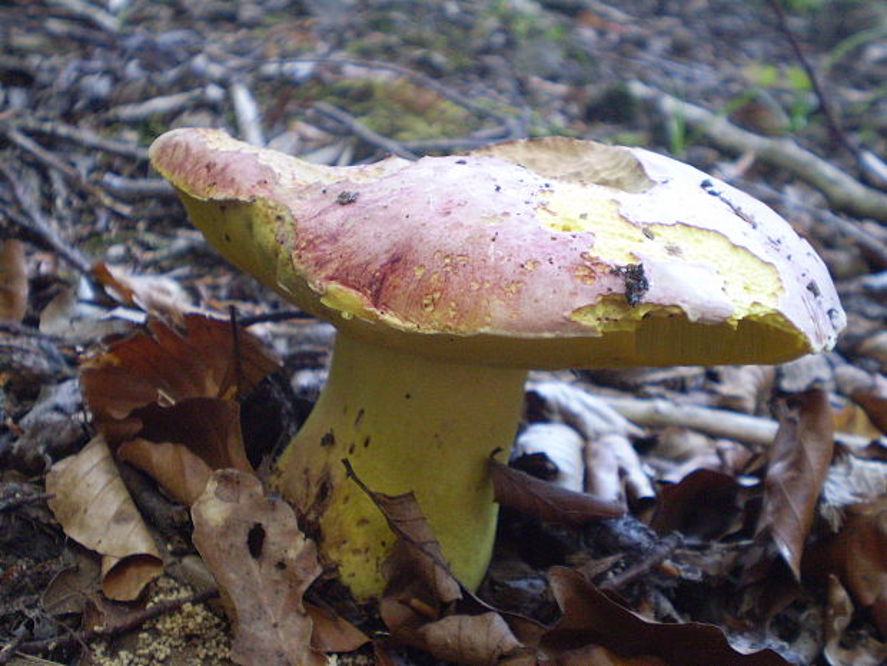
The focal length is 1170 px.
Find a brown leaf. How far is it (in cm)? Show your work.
Position in the image: (172, 368)
Edge pixels: (82, 387), (262, 350)
Size in the image = √((262 - 82)² + (387 - 350)²) = 184 px
Physical size ≈ 3.6 cm
Distance = focal length · physical size / size in the image = 1170 · 3.6 / 184 = 22.9 cm
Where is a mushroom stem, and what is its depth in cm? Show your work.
Position in the image: (401, 457)
Edge pixels: (321, 549), (484, 365)
Size in the image = √((484 - 321)² + (549 - 365)²) = 246 px
Physical size ≈ 4.4 cm
Distance = focal length · physical size / size in the image = 1170 · 4.4 / 246 = 20.9 cm
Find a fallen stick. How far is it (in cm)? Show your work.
Position in the image: (707, 420)
Edge pixels: (595, 394), (864, 446)
Size in the image = √((864 - 595)² + (446 - 394)²) = 274 px
Physical size ≈ 6.8 cm
Distance = focal length · physical size / size in the image = 1170 · 6.8 / 274 = 29.0 cm
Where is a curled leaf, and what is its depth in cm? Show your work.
Position in the image: (797, 473)
Edge pixels: (794, 575), (813, 388)
Size in the image = √((813 - 794)² + (575 - 388)²) = 188 px
Physical size ≈ 3.8 cm
Distance = focal length · physical size / size in the image = 1170 · 3.8 / 188 = 23.6 cm
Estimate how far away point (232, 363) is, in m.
0.231
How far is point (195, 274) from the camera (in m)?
0.300
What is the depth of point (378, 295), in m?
0.171
